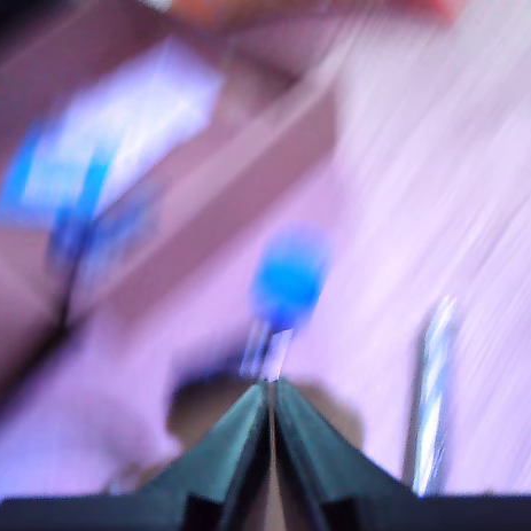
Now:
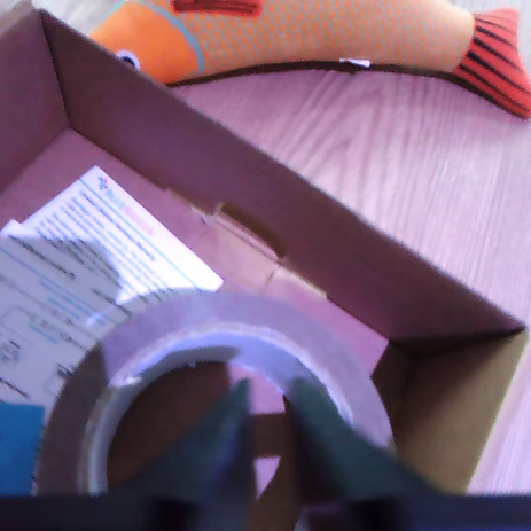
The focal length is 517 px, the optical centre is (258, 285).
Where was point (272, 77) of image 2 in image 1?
out of view
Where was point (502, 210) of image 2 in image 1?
[458, 36]
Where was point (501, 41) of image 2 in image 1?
out of view
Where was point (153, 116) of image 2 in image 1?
out of view
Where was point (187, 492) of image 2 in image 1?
on the gripper
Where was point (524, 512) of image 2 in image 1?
on the gripper
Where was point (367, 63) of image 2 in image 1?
out of view
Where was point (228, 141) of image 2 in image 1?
out of view
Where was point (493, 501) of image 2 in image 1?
on the gripper
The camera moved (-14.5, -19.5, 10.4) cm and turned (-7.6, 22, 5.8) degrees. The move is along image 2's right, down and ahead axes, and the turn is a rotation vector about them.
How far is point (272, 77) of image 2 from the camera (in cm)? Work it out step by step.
Match in image 1: out of view, so can't triangulate
Estimated depth: about 26.5 cm
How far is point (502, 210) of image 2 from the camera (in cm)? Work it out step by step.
Match in image 1: (458, 36)
Lens distortion: small
Without the rotation = (458, 36) rotated by (7.6, -22, -5.8) degrees = (228, -46)
Shift in x = 228 - 502 = -274 px
Pixels from centre = 228 - 258 = -30 px
Depth = (focal length * move right - pixels from centre * move ahead) / shift = (517 * (-14.5) - (-30) * 10.4) / (-274) = (-7496.5 - (-312)) / (-274) = -7184.5 / (-274) = 26.2 cm
